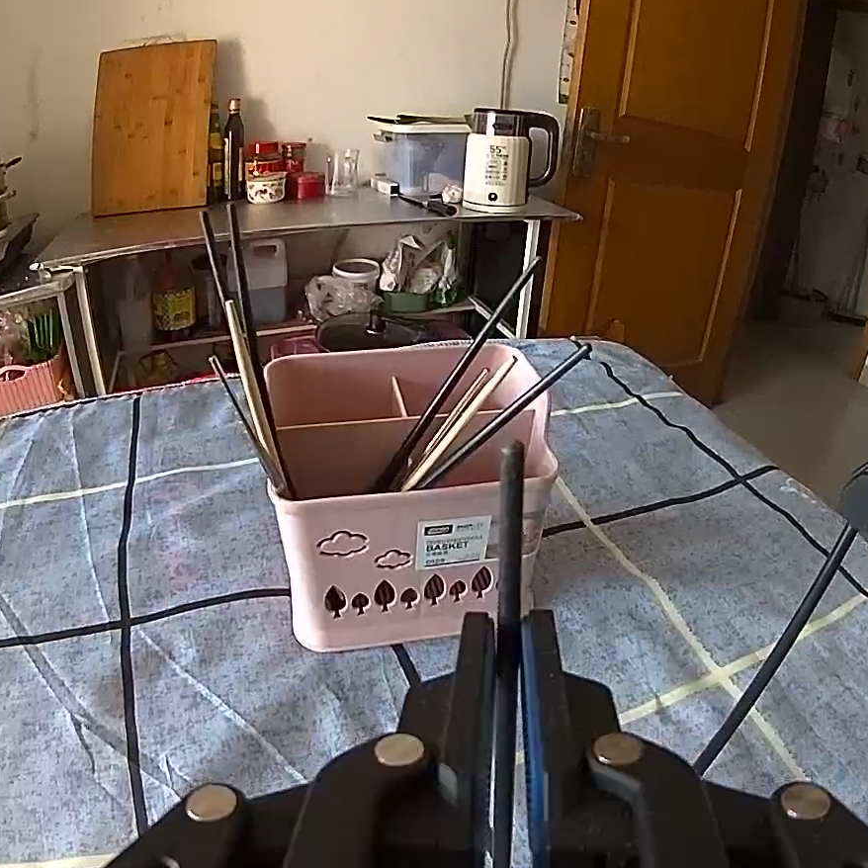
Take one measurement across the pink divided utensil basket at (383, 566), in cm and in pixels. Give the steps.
Actual span ≈ 13.7 cm
Edge pixels: (274, 506), (553, 483)
Apparent span = √((553 - 274)² + (506 - 483)²) = 280 px
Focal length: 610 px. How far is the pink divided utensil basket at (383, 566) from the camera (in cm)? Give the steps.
Distance = focal length · actual span / apparent span = 610 · 13.7 / 280 = 29.8 cm
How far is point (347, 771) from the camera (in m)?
0.073
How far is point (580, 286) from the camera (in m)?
1.574
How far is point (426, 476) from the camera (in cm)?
28.6
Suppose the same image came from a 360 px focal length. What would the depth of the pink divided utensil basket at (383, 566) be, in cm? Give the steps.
Distance = focal length · actual span / apparent span = 360 · 13.7 / 280 = 17.6 cm
